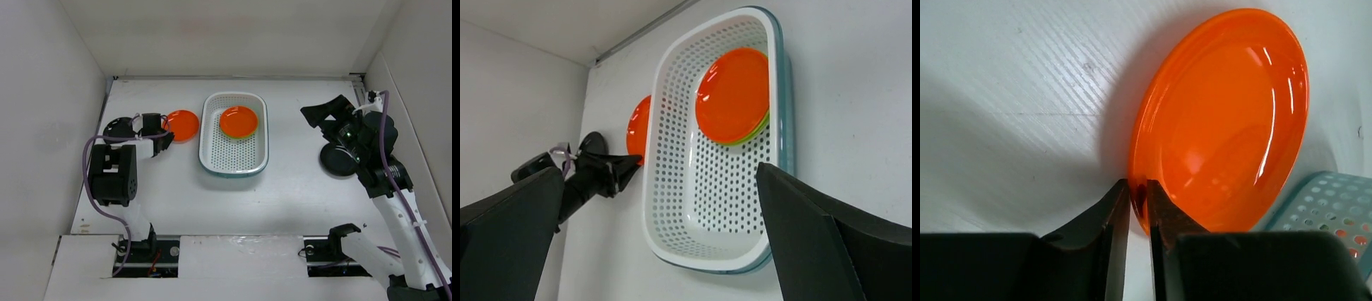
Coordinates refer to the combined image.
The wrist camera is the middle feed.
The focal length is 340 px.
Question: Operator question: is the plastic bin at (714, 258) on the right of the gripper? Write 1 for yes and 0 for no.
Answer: 1

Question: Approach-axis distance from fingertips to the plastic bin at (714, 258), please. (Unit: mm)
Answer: About 66 mm, forward only.

